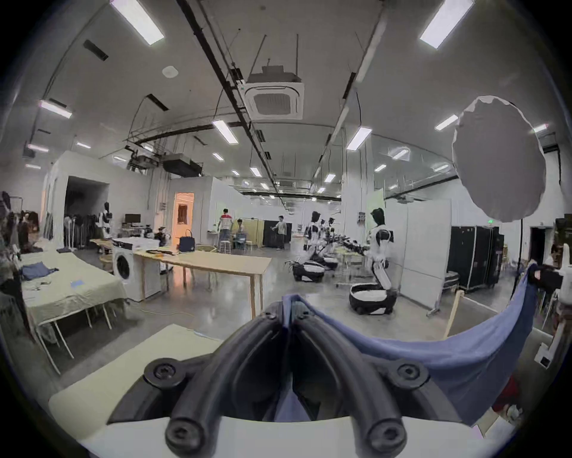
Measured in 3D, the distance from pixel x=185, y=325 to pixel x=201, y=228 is 18 ft.
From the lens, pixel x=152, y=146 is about 16 ft away.
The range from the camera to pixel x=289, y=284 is 11 ft.
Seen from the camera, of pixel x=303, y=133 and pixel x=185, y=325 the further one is pixel x=303, y=133.
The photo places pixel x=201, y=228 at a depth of 21 ft.
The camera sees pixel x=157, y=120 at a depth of 15 ft.
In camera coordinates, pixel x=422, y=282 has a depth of 7 ft.
